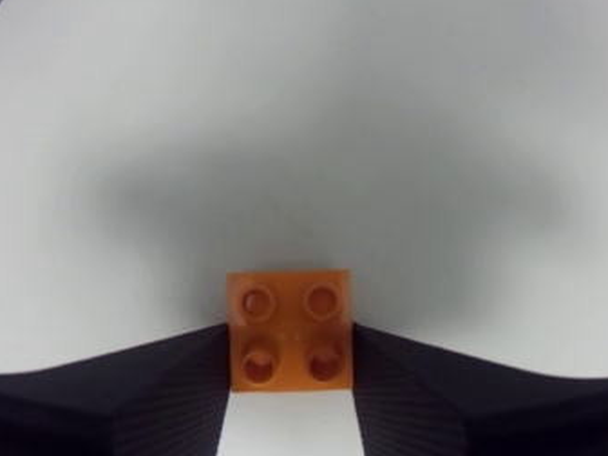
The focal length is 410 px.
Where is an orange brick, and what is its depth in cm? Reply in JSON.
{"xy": [288, 328], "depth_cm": 9.9}
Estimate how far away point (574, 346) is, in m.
0.119
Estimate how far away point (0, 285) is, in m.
0.122
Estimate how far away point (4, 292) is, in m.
0.121
